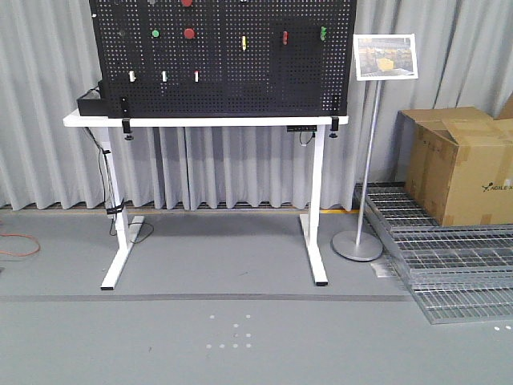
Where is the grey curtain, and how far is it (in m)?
(47, 163), 2.564 m
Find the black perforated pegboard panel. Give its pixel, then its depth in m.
(168, 58), 1.547 m
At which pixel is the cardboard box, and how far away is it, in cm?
(458, 162), 192.0 cm
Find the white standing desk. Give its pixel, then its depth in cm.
(124, 223), 216.3 cm
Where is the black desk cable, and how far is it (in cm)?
(103, 187), 265.5 cm
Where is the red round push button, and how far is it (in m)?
(189, 34), 1.493 m
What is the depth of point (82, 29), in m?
2.179
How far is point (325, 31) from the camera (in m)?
1.506
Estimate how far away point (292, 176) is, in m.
2.558
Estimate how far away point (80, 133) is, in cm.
244.5
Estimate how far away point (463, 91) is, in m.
2.442
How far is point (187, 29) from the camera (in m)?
1.493
